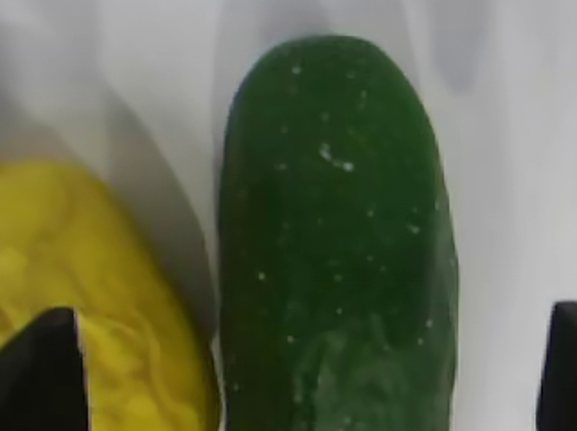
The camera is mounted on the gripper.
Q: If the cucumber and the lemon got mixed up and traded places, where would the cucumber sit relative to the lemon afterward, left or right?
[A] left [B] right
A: [A] left
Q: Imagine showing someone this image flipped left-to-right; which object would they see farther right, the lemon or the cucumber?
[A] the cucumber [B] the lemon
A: [B] the lemon
